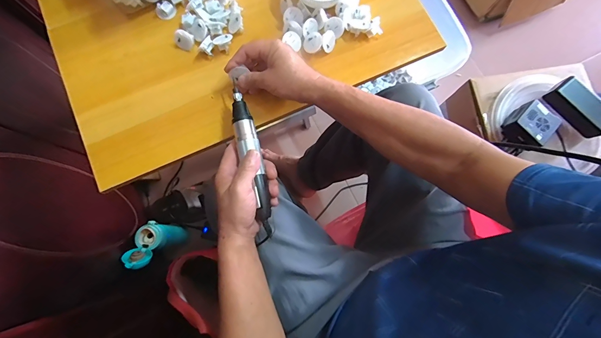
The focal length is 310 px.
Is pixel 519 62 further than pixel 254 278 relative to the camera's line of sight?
Yes

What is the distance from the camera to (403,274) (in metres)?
0.411

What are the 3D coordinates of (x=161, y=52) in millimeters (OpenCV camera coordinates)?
(-227, -191, 503)

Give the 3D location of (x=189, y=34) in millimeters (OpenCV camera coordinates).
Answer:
(-177, -213, 487)

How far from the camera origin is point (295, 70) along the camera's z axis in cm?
41.9

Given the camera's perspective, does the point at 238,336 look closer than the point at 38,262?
Yes

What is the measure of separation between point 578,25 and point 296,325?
1300mm

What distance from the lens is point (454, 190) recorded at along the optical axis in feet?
1.299

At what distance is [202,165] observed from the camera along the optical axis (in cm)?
94.9

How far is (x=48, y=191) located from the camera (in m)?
0.557

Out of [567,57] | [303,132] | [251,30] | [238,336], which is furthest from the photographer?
[567,57]

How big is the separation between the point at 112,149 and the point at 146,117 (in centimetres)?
7.0

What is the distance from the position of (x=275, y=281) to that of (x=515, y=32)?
1.203 meters

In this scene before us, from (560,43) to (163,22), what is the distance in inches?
51.36

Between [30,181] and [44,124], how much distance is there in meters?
0.160

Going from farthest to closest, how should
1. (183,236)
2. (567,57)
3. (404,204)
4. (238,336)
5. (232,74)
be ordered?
(567,57) → (183,236) → (404,204) → (232,74) → (238,336)

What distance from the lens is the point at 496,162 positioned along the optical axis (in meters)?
0.348

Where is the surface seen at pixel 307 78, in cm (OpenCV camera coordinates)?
(1.0, -12.4, 41.9)

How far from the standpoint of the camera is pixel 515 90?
0.687 m

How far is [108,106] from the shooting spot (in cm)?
47.5

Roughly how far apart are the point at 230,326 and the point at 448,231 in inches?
14.01

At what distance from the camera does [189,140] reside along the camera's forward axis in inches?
18.63

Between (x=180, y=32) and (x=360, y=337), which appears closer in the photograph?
(x=360, y=337)
